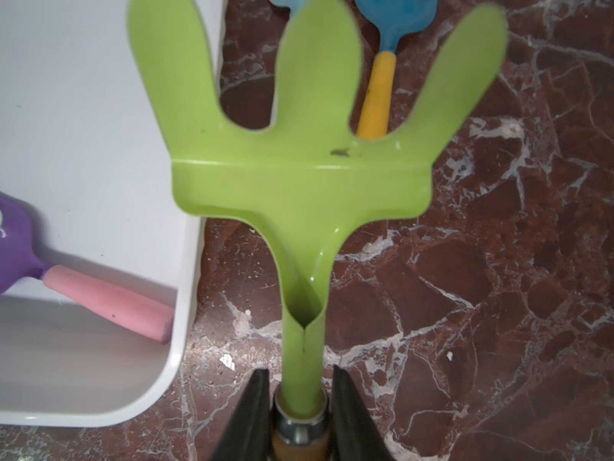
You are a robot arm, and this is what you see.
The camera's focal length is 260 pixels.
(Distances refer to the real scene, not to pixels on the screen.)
Distance of the spot at pixel (120, 209) relative to the spot at pixel (421, 271)?
Answer: Roughly 26.1 cm.
How far off is the spot at pixel (479, 173) from whoever took this picture?
Answer: Roughly 23.9 cm.
depth of the spot at pixel (541, 271)
Answer: Roughly 24.6 cm.
Not the pixel distance, the real one: how far is the spot at pixel (479, 173) from the spot at pixel (541, 271)?
Answer: Roughly 10.3 cm.
If I'm looking through this camera, how far away is the spot at pixel (90, 299)?
Answer: Roughly 18.4 cm.
How far is the spot at pixel (120, 209) from where the picture was taken?
Answer: Roughly 20.5 cm.
Compute the depth of the spot at pixel (243, 308) in camera coordinates.
Answer: Roughly 22.0 cm.
The spot at pixel (12, 401): less than 8 cm from camera?
Answer: No.
